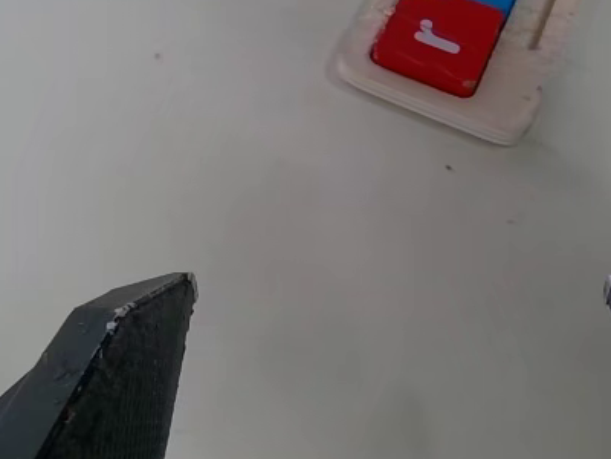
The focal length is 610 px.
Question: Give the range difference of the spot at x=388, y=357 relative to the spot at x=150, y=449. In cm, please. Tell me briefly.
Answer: About 6.1 cm.

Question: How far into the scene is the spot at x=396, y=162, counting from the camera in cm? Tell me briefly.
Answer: About 16.5 cm from the camera.

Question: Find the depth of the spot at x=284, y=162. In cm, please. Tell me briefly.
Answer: 16.6 cm, roughly.

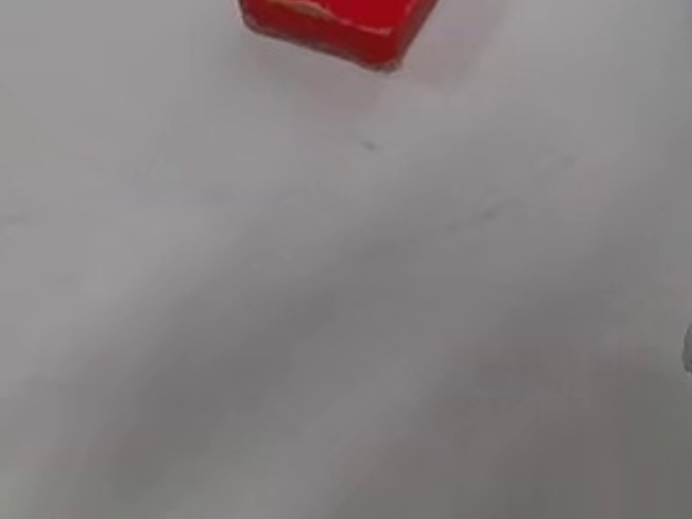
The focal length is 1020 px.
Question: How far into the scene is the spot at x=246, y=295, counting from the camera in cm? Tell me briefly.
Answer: About 15.4 cm from the camera.

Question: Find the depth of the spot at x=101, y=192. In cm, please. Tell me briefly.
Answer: 16.6 cm, roughly.

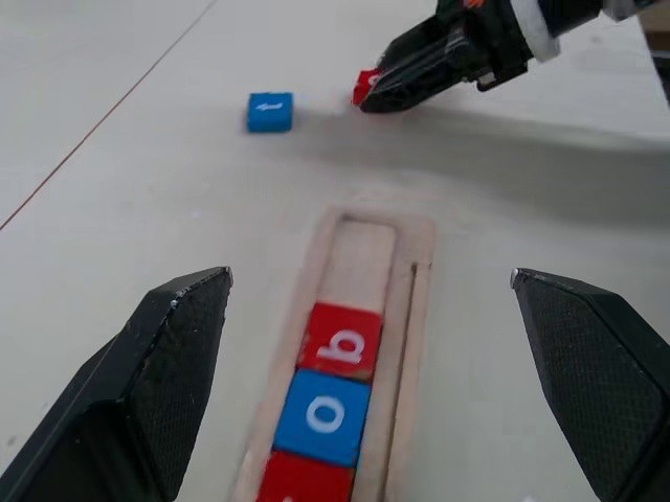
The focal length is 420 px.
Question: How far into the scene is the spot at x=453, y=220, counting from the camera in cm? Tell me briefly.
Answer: About 22.4 cm from the camera.

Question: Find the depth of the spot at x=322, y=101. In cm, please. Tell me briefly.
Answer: 29.2 cm, roughly.

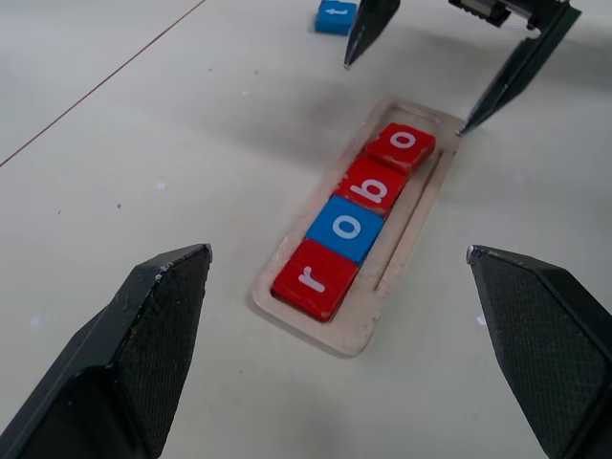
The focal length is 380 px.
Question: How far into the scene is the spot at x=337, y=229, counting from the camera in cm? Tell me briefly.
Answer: About 19.3 cm from the camera.

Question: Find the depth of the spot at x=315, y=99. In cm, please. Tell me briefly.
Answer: 25.6 cm, roughly.

